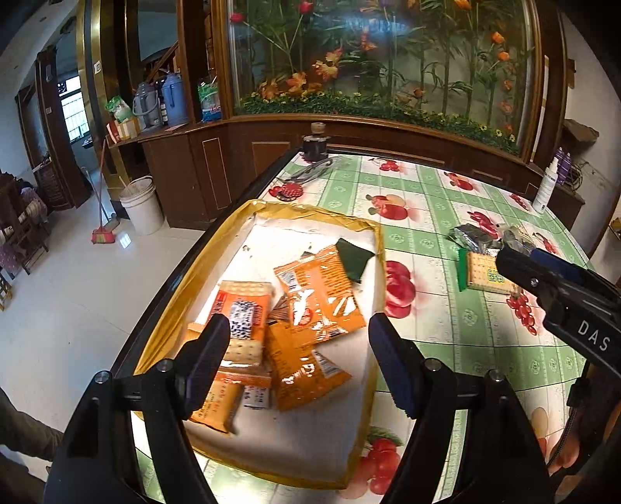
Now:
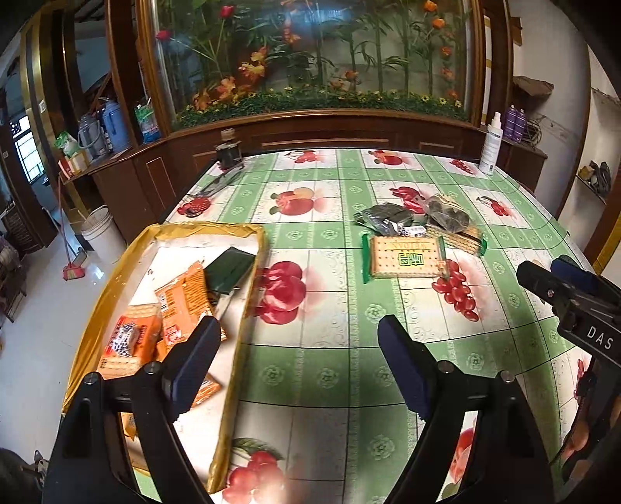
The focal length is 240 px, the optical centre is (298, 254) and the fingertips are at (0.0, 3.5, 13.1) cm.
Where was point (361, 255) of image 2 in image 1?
[455, 266]
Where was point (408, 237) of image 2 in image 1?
[492, 257]
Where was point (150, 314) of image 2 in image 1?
[261, 293]
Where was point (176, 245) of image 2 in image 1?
[278, 226]
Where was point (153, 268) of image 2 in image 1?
[248, 244]
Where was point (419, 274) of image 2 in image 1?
[500, 290]
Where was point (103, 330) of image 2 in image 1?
[191, 303]
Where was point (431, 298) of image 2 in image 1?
[506, 311]
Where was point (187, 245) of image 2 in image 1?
[290, 228]
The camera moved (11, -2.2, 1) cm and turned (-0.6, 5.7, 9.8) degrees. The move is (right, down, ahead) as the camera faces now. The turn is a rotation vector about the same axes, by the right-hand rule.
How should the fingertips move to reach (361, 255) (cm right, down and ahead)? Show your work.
Same point in image 1: (455, 266)
Lens distortion: too large to triangulate
Depth by eye ~ 29.3 cm
Right of the camera ~ 7.9 cm
Down from the camera ~ 0.1 cm
From the fingertips = (right, down, depth) - fingertips = (7.9, 0.1, 29.3) - (0.0, 3.5, 13.1) = (7.9, -3.4, 16.2) cm
If I closed now, would that point be between the fingertips? no
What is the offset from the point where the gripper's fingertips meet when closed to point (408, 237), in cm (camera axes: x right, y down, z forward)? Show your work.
Same point in image 1: (492, 257)
Lens distortion: too large to triangulate
Depth by eye ~ 26.1 cm
Right of the camera ~ 13.0 cm
Down from the camera ~ -1.9 cm
From the fingertips = (right, down, depth) - fingertips = (13.0, -1.9, 26.1) - (0.0, 3.5, 13.1) = (13.0, -5.4, 13.0) cm
If I closed now, would that point be between the fingertips? no
